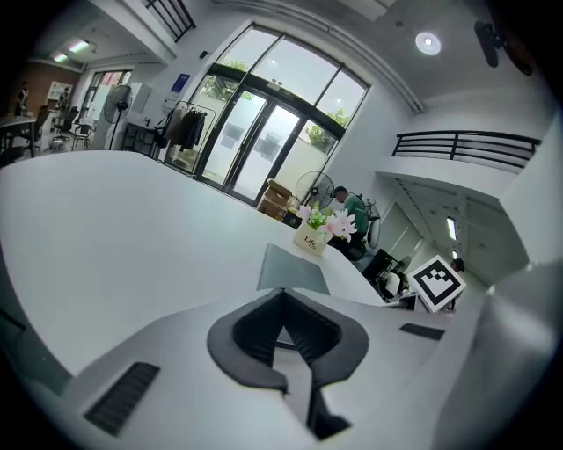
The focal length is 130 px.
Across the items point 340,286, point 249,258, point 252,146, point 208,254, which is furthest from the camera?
point 252,146

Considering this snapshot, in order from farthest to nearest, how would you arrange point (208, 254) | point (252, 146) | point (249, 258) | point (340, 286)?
point (252, 146) > point (340, 286) > point (249, 258) > point (208, 254)

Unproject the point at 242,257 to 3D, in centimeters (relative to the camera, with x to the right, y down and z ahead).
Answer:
(-7.9, 6.7, 25.4)

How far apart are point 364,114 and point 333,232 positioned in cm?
370.4

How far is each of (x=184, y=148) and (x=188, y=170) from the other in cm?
75.7

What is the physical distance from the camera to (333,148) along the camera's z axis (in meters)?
2.79

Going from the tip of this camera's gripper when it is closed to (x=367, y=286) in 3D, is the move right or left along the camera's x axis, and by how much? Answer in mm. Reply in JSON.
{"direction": "right", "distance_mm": 313}

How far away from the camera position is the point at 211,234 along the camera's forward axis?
26.5 centimetres

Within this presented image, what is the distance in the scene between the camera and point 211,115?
6.887 feet

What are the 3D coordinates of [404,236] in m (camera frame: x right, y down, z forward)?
(4.620, 0.469, 3.971)

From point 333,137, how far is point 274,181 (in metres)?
1.86

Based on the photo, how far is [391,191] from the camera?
307.4 centimetres

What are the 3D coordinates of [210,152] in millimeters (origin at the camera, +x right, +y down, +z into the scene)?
(-1568, -1589, 2505)

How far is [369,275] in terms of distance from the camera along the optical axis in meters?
3.75

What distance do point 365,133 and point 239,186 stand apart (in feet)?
10.63

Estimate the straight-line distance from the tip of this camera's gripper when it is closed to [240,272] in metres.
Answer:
0.14

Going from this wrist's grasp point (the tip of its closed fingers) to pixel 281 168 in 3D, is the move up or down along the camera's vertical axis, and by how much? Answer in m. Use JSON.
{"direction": "up", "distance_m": 1.330}

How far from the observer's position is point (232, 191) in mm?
2927

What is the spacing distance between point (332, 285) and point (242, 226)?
0.30 m

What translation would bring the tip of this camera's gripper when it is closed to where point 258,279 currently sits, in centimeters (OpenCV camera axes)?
(-5.0, 4.4, 11.4)

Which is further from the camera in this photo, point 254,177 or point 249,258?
point 254,177

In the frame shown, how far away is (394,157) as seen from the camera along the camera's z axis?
2401 mm

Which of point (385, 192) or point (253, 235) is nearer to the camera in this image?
point (253, 235)

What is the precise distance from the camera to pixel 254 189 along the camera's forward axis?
299.9 centimetres

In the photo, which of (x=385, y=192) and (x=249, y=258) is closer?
(x=249, y=258)

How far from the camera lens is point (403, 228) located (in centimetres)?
381.2

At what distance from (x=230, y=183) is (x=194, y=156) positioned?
3.464ft
